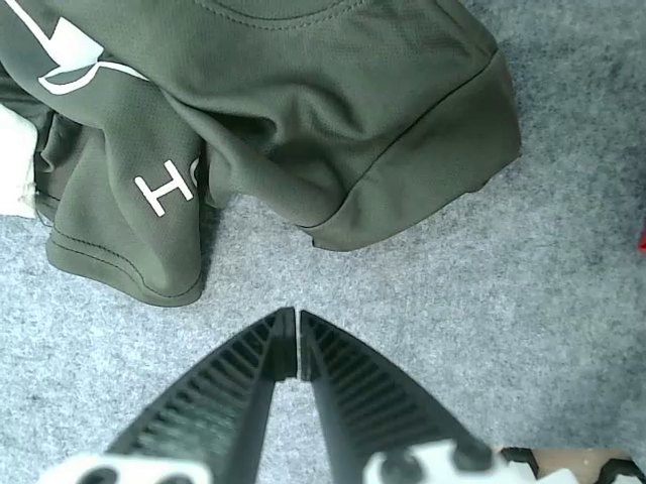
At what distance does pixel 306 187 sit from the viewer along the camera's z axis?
179 millimetres

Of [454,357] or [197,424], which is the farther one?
[454,357]

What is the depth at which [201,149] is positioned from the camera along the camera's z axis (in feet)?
0.627

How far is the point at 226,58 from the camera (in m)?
0.175

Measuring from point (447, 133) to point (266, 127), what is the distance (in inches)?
2.92

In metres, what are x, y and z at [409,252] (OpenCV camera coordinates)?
(0.044, 0.005, 0.230)

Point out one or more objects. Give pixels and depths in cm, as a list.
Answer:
- dark olive shirt [304, 112]: 18.4 cm

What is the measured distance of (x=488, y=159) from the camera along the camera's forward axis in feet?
0.633

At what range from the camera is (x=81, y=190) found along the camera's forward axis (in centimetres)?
21.3

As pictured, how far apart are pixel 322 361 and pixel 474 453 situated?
43 mm

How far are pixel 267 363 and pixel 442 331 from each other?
5.81 inches

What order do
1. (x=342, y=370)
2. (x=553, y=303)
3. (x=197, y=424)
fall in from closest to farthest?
(x=197, y=424) < (x=342, y=370) < (x=553, y=303)

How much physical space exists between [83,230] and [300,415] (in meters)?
0.152

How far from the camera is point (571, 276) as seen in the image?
0.224 meters

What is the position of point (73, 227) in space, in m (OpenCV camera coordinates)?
(-0.119, -0.008, 0.219)

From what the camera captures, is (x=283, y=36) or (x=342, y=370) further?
(x=283, y=36)

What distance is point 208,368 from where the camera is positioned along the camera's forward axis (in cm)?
10.5

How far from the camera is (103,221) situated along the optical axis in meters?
0.220
